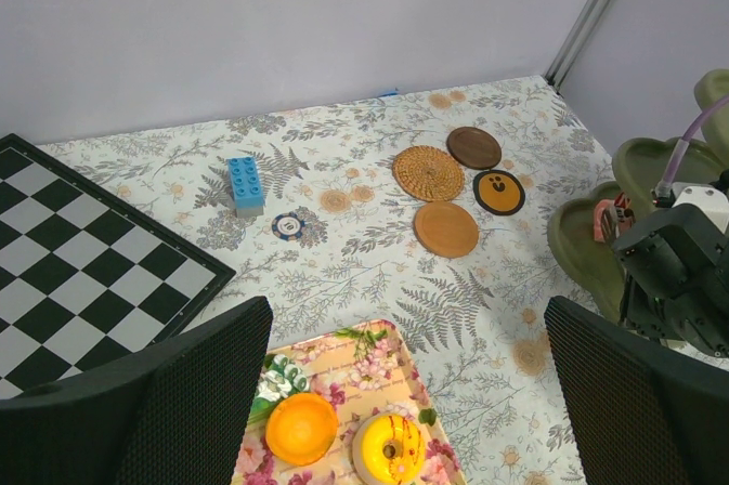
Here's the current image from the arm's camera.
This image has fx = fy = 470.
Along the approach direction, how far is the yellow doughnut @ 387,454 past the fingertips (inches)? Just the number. 2.0
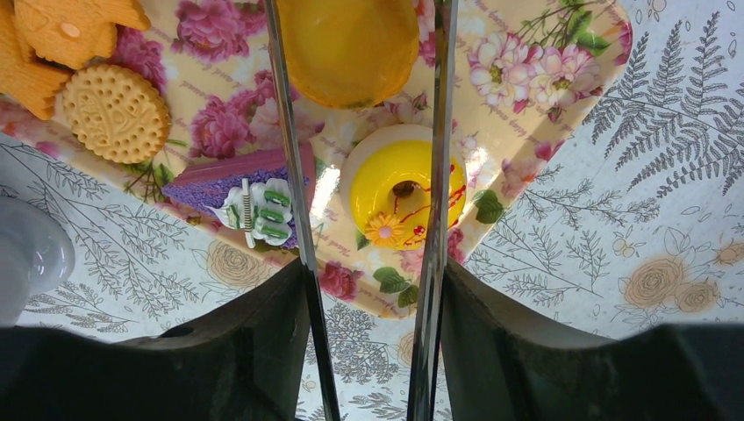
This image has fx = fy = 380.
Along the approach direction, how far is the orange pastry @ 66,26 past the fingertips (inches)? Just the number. 3.2
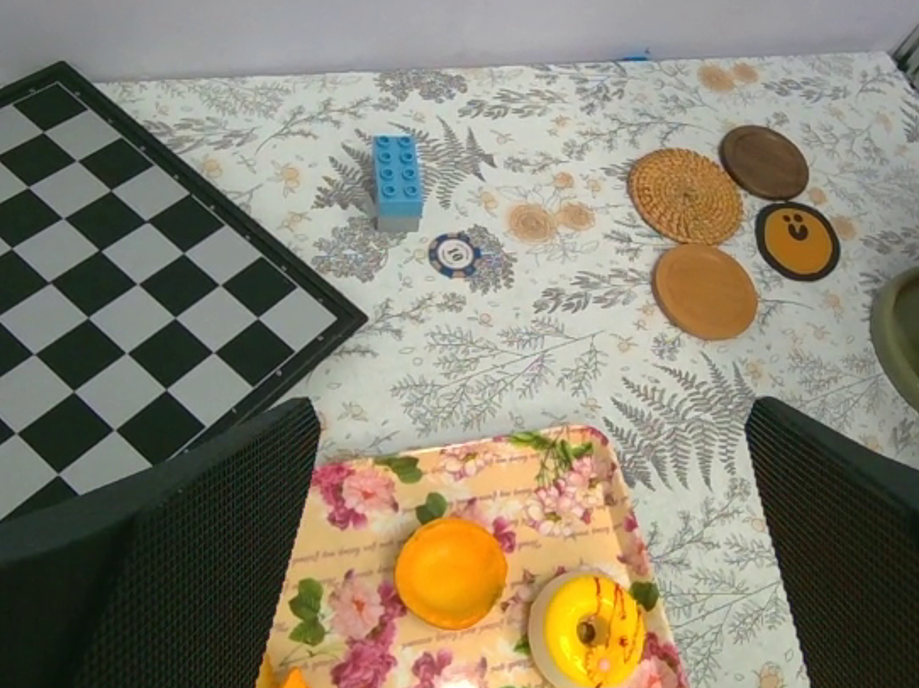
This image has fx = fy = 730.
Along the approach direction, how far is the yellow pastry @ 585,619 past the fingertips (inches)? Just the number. 2.1
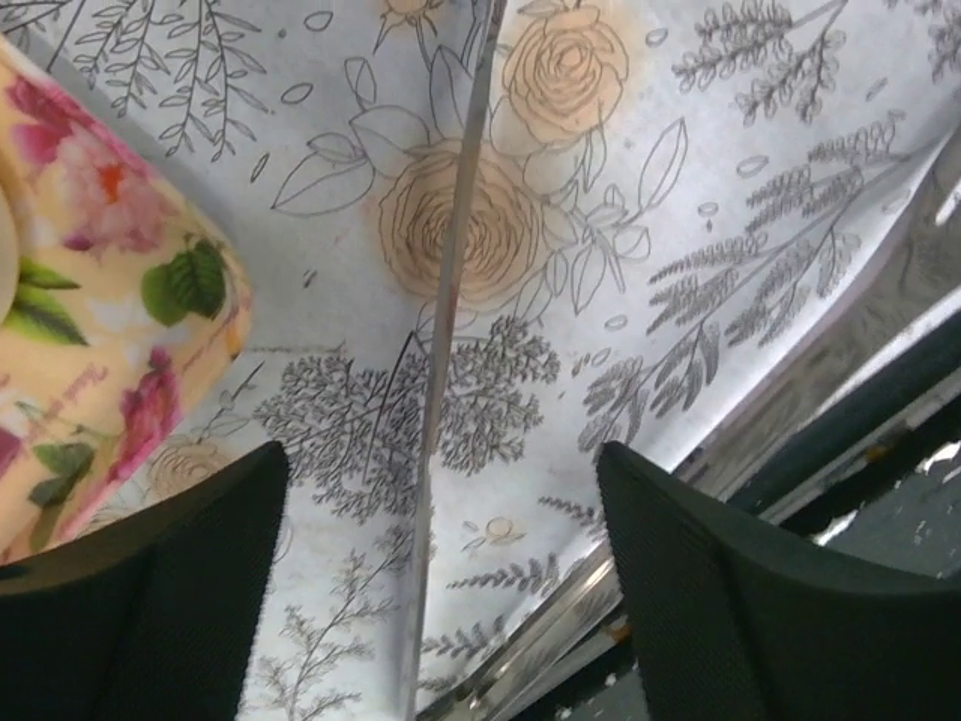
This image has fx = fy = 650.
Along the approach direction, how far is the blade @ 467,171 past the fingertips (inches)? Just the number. 1.9
